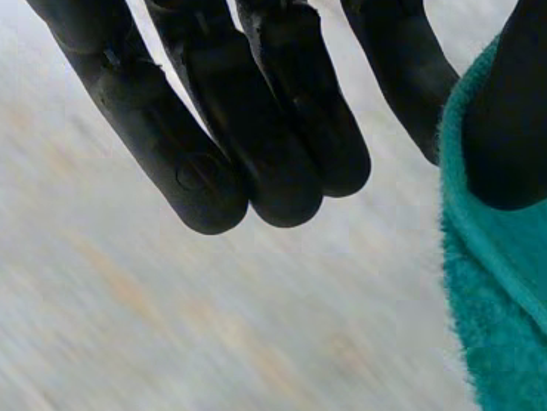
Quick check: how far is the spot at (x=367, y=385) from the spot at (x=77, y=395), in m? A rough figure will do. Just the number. 0.25
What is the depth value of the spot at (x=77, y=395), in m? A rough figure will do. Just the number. 0.52
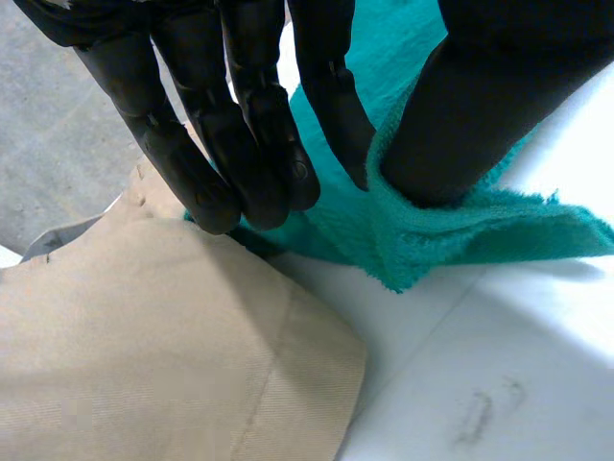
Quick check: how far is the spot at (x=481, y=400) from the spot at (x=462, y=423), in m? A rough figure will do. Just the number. 0.01
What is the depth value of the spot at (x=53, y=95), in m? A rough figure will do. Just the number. 0.49
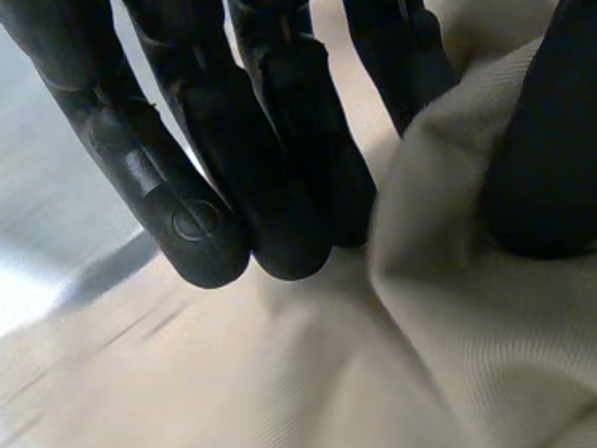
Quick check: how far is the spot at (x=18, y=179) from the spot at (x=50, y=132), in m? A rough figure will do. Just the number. 0.05
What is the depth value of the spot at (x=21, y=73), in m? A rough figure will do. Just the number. 0.51
